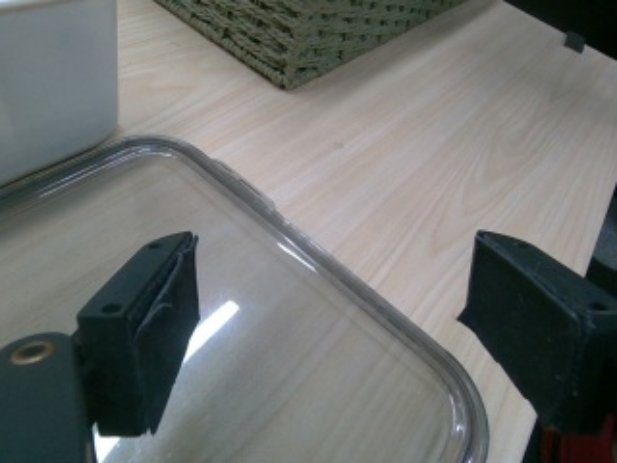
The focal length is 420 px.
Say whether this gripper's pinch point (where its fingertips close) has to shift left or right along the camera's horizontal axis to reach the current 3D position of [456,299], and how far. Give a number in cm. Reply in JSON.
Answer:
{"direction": "right", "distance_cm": 6.4}

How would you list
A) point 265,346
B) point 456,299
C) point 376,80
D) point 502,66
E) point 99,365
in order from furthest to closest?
point 502,66 > point 376,80 > point 456,299 > point 265,346 > point 99,365

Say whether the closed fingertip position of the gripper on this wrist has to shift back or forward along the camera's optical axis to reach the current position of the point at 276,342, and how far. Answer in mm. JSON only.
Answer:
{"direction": "forward", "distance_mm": 46}

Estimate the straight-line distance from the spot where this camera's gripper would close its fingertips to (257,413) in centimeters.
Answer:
6.6

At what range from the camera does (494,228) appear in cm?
23.8

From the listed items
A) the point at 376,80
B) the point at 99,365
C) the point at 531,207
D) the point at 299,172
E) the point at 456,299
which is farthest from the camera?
the point at 376,80

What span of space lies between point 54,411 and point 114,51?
0.16m

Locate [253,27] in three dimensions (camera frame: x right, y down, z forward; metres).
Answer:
(-0.034, -0.124, 0.252)

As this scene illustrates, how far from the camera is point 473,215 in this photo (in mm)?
240

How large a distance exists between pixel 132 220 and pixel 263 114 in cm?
10.6

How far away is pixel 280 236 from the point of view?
19.2 cm

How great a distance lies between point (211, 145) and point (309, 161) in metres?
0.05

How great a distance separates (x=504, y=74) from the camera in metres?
0.37

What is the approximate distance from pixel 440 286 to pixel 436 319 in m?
0.02

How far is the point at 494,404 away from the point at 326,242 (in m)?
0.10

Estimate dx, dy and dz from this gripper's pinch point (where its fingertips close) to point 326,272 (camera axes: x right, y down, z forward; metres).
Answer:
(0.002, 0.011, 0.072)

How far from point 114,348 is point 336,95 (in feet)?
0.80

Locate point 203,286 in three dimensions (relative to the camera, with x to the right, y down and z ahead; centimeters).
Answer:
(-4.2, 2.2, 16.6)

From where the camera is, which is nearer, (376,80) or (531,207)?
(531,207)

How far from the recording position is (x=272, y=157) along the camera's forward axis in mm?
225

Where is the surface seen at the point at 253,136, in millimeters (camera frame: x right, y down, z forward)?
(-31, -53, 232)

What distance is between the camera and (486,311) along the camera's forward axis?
92 mm

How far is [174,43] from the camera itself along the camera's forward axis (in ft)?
0.88

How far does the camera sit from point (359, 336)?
0.17 m

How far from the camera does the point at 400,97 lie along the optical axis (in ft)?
0.97

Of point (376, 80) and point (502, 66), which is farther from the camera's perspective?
point (502, 66)

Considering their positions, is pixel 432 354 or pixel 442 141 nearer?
pixel 432 354
